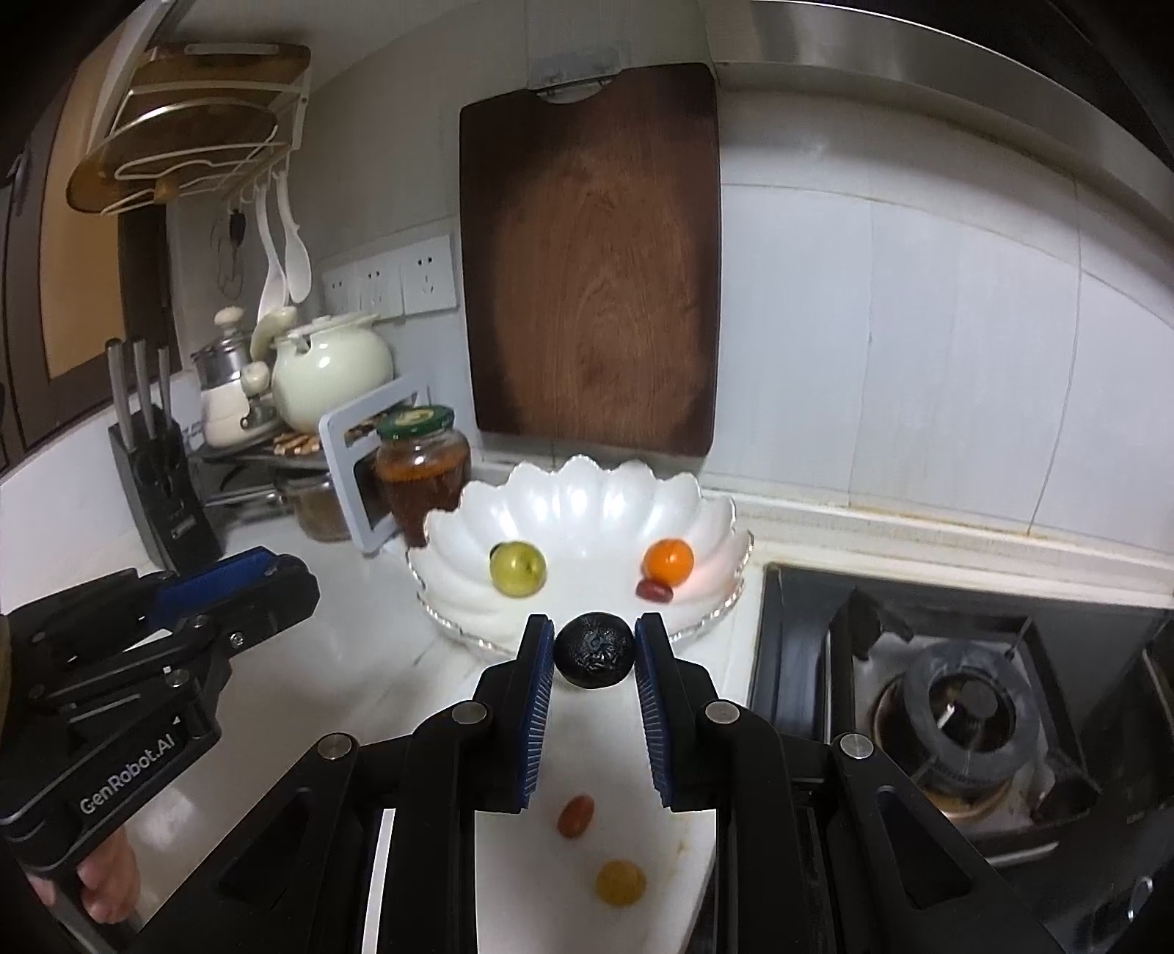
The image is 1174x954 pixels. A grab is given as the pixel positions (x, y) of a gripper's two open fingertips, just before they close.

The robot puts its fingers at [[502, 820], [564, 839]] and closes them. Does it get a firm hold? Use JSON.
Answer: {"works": false, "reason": "finger_hits_object"}

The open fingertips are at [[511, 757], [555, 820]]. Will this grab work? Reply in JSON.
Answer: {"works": false, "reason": "finger_hits_object"}

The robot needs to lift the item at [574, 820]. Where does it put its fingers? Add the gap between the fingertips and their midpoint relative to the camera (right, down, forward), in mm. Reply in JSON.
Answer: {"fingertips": [[547, 809], [608, 828]], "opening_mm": 39, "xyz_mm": [-10, 183, 217]}

